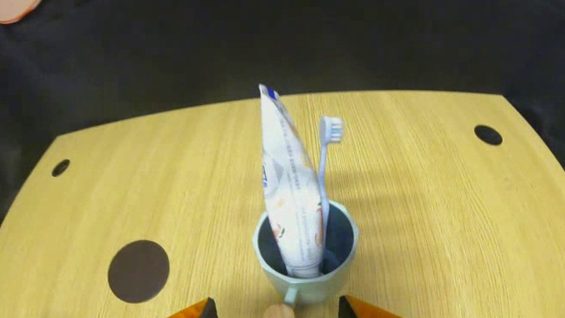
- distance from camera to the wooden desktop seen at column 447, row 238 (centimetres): 25.8
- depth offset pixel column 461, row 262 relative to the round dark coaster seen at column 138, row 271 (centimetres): -4.1
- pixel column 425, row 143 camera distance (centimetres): 37.3
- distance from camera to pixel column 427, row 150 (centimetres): 36.2
